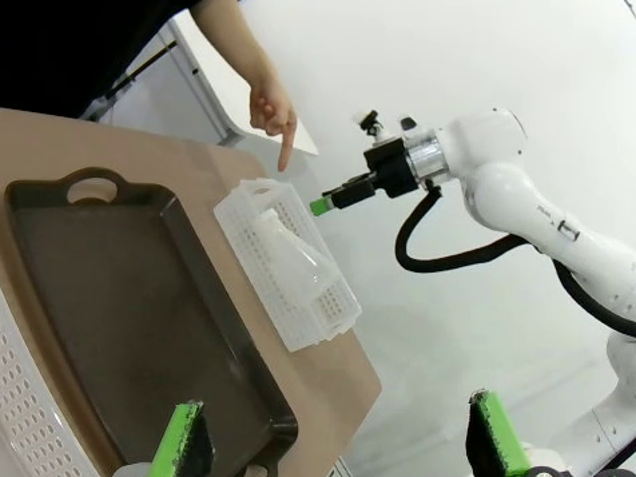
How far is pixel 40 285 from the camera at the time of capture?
1.272 feet

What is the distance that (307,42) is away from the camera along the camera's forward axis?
159.7 cm

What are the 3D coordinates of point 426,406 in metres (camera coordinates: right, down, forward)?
(0.400, 0.613, 1.670)

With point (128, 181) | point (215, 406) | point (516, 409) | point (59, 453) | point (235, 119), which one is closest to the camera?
point (59, 453)

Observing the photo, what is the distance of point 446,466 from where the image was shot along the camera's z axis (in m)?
1.66

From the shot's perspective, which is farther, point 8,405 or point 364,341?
point 364,341

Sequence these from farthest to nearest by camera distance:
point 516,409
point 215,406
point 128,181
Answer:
point 516,409
point 128,181
point 215,406

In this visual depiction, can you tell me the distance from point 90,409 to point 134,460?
63 millimetres

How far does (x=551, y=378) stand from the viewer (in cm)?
151.8

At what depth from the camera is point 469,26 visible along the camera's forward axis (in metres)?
1.43

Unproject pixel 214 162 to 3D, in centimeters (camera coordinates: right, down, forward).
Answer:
(-18.9, -14.0, 86.8)

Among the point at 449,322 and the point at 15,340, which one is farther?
the point at 449,322

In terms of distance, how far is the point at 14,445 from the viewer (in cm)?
29.5

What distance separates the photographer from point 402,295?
1.64m

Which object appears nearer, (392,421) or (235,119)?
(235,119)

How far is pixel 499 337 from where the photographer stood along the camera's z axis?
1565mm

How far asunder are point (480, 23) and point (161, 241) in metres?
1.30

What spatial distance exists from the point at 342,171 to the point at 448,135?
94.0 cm

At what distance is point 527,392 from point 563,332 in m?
0.25

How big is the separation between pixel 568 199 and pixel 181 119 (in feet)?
4.96

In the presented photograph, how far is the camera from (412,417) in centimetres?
168.9

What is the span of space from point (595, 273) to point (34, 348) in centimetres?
66.6

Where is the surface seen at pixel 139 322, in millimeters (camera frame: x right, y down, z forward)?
(-194, 90, 498)
